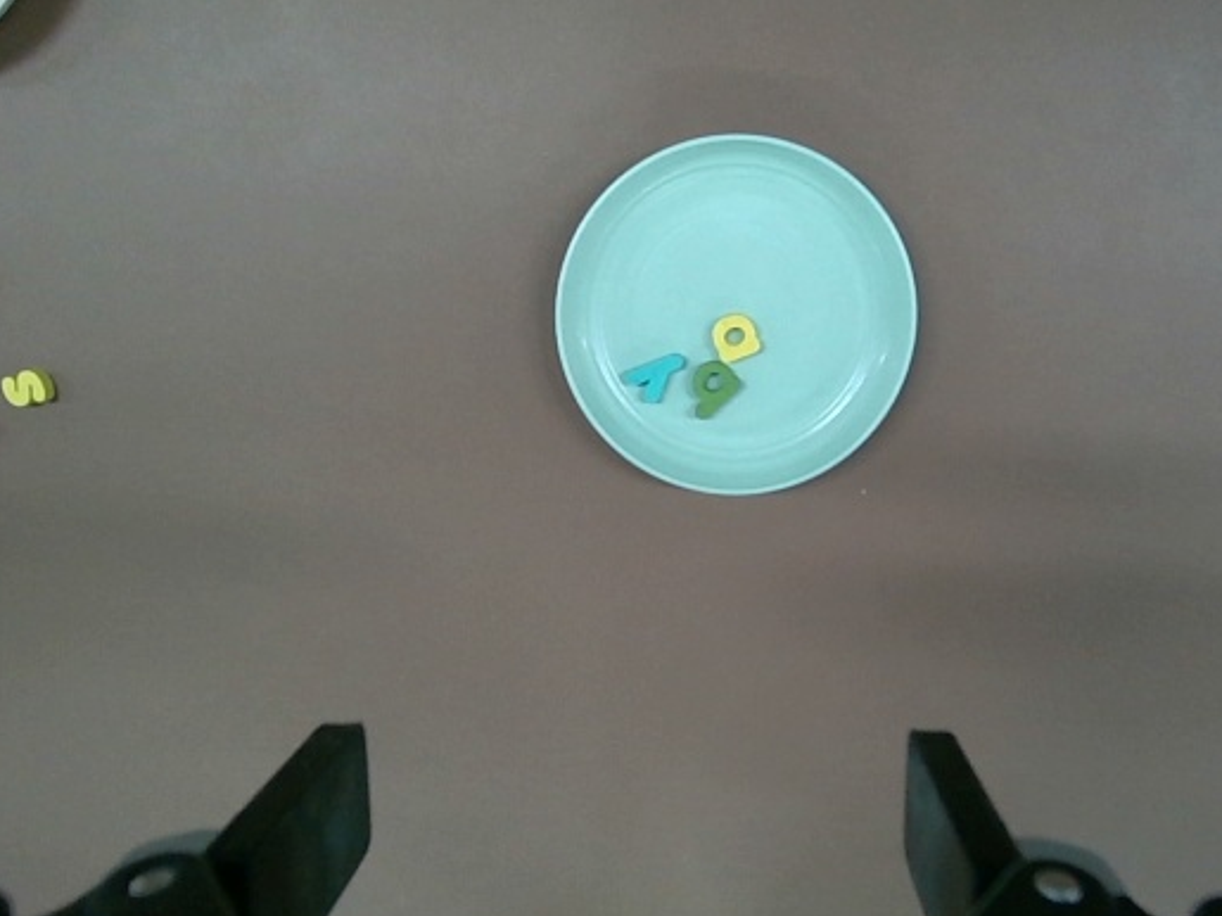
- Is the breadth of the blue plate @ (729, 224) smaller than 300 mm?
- Yes.
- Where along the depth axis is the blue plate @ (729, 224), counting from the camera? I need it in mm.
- Seen from the camera, the blue plate @ (729, 224) lies at a depth of 514 mm.
